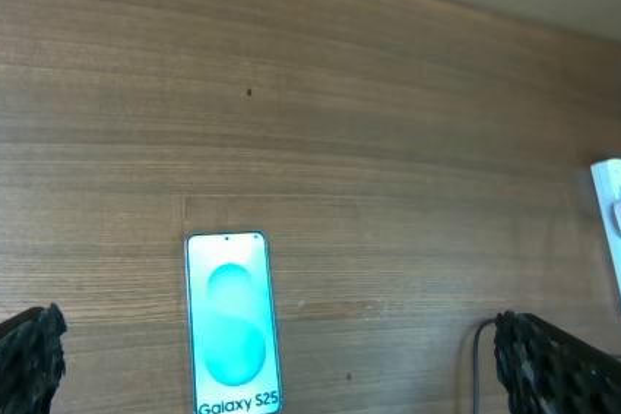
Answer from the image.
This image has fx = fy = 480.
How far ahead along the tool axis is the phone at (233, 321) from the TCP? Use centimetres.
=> 21.5 centimetres.
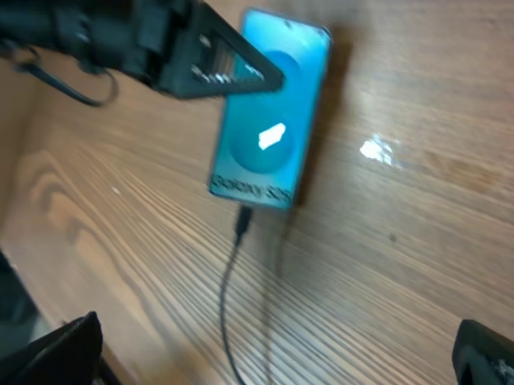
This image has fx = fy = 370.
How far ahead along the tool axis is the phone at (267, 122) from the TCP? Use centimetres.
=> 21.4 centimetres.
